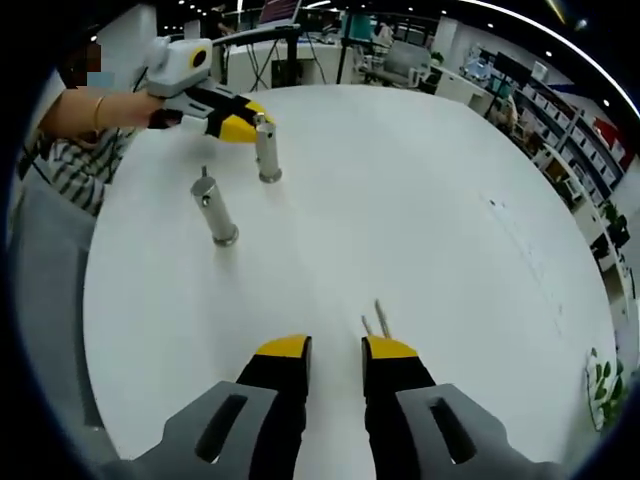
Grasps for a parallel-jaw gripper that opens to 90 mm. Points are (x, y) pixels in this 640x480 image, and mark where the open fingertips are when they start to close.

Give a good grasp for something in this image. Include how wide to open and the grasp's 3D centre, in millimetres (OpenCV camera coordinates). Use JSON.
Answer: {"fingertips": [[245, 155], [287, 149]], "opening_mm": 45, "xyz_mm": [-65, -95, 197]}

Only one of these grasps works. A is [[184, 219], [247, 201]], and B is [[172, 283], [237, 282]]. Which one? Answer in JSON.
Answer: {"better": "A", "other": "misses"}

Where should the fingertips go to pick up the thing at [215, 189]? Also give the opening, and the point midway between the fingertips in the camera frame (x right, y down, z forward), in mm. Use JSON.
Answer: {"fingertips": [[192, 226], [237, 201]], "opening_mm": 43, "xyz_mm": [-91, -25, 150]}

